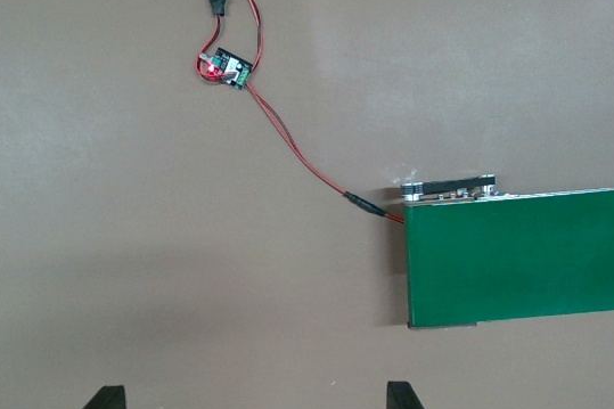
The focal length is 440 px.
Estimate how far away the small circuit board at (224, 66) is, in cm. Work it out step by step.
True size ≈ 4.9 cm
Endpoints: (212, 59), (247, 78)
Apparent size = √((247 − 212)² + (78 − 59)²) = 40 px
Depth = focal length × true size / apparent size = 440 × 4.9 / 40 = 53.9 cm
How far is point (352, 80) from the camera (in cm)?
55.9
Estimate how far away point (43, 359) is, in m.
0.623
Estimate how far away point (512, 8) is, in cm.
54.2
